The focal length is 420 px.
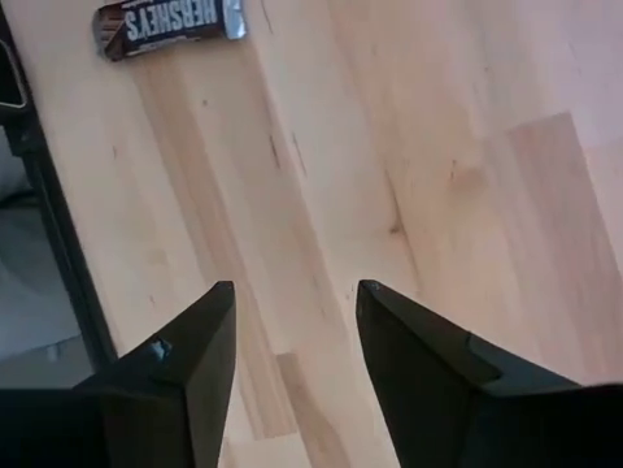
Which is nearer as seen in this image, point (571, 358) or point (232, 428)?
point (571, 358)

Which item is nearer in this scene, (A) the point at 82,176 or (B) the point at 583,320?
(B) the point at 583,320

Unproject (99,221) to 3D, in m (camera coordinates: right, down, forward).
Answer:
(-0.128, -0.007, 0.244)

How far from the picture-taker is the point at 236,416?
0.247 meters

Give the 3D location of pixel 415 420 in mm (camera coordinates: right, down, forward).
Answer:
(19, 35, 81)

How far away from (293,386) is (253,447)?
0.154 feet

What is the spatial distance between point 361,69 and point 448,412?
0.187 m

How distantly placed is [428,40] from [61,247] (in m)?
0.238

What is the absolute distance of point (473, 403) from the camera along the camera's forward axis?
6.4 cm

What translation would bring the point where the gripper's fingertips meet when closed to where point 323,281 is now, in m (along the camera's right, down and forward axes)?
(0.007, 0.008, 0.123)

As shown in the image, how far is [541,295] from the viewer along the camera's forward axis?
221 mm

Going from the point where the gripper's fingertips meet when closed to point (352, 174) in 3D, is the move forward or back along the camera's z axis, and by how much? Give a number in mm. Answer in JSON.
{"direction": "forward", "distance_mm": 116}

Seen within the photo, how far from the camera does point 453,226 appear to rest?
0.730 ft

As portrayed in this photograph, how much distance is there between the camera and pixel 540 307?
22.2 cm

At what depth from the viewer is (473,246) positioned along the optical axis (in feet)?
0.729

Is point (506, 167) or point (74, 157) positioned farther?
point (74, 157)

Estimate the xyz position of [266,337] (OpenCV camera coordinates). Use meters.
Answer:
(-0.026, 0.058, 0.240)

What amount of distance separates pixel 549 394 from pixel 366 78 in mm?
195

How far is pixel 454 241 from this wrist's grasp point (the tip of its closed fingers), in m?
0.135

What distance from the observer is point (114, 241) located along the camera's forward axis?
0.803 feet

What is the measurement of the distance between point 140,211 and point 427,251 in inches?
6.37

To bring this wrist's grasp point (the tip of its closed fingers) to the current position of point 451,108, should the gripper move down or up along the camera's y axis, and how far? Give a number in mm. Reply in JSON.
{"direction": "up", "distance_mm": 80}

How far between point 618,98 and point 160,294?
0.830ft

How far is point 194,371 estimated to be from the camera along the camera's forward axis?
61 mm

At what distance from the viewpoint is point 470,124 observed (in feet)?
0.710
